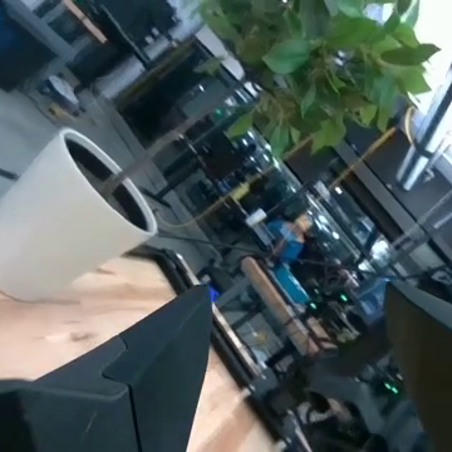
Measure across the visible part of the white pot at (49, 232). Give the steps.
Physical span ≈ 10.7 cm
Opposite edges: (13, 184), (95, 267)
Span in the image = √((95 − 13)² + (267 − 184)²) = 117 px
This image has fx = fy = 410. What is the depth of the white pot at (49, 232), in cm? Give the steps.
Distance = focal length × physical span ÷ span in the image = 410 × 10.7 ÷ 117 = 37.5 cm
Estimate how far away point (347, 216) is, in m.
4.732
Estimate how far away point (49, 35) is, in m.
3.263
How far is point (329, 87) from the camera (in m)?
0.359
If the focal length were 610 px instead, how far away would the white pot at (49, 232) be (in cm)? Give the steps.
Distance = focal length × physical span ÷ span in the image = 610 × 10.7 ÷ 117 = 55.8 cm
